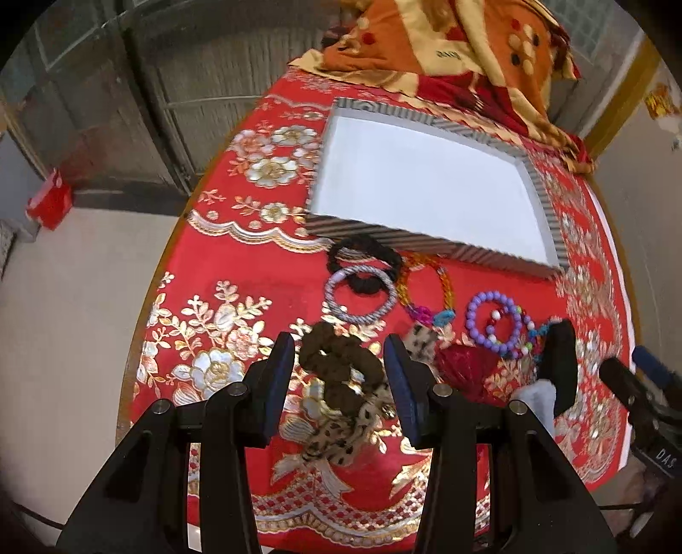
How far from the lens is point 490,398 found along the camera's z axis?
0.686ft

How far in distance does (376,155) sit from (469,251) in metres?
0.175

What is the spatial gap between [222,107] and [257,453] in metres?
1.062

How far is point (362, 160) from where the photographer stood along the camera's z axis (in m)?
0.310

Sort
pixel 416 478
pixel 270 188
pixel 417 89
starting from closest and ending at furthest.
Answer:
pixel 416 478
pixel 270 188
pixel 417 89

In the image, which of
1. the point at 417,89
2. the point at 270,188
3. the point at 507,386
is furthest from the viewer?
the point at 417,89

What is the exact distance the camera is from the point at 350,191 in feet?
0.943

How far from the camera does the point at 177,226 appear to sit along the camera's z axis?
0.251m

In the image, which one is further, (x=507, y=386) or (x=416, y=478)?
(x=507, y=386)

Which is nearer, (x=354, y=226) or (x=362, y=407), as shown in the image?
(x=362, y=407)

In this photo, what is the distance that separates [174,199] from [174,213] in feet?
0.336

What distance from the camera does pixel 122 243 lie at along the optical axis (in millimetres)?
1132

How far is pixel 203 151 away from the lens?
100.2 cm

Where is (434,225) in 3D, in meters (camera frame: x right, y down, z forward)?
(0.110, -0.061, 0.280)

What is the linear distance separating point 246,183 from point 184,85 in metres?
0.857

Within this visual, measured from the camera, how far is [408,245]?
0.821ft

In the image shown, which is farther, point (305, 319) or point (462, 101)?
point (462, 101)

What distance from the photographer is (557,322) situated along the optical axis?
203 millimetres

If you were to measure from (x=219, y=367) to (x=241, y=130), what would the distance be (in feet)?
0.988

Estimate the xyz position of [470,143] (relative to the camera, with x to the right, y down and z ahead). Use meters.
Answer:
(0.216, -0.219, 0.346)

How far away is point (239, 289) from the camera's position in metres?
0.236

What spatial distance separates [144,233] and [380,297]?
4.835 feet

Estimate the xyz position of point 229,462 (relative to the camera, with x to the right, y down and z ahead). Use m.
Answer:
(-0.027, 0.045, 0.049)
